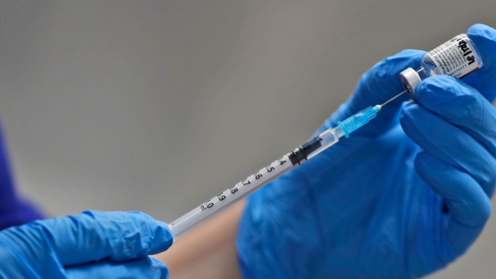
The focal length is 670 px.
**At what distance from the camera does the vaccine vial at [444, 63] appear?**
23.8 cm

**will need to grip the syringe barrel at [254, 182], how wide is it**
0.5 cm

